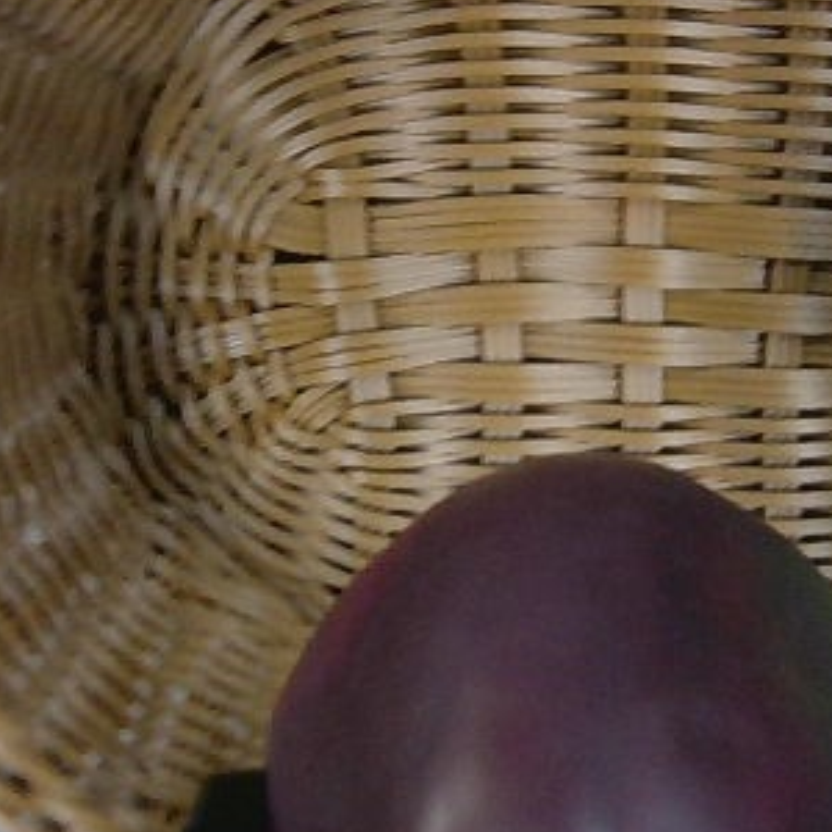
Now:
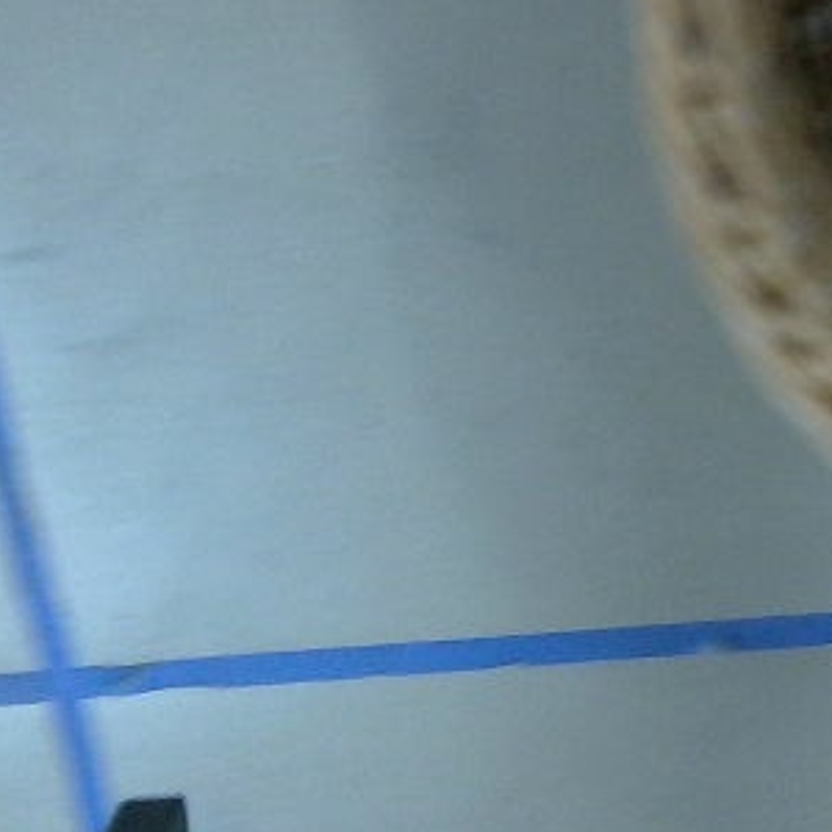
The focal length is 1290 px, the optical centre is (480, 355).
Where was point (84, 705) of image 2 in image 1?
out of view
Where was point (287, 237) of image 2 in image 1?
out of view
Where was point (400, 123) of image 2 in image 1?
out of view
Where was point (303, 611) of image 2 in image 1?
out of view
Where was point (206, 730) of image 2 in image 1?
out of view
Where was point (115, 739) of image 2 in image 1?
out of view
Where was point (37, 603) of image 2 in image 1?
out of view
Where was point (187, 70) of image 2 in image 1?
out of view
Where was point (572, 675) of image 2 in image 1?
out of view
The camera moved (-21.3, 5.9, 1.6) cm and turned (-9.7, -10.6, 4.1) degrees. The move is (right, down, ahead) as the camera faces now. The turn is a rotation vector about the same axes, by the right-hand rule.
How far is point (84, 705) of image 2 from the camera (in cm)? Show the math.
Same point in image 1: out of view, so can't triangulate
Depth: about 37.0 cm
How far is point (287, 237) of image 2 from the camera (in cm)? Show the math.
Same point in image 1: out of view, so can't triangulate
Depth: about 31.5 cm
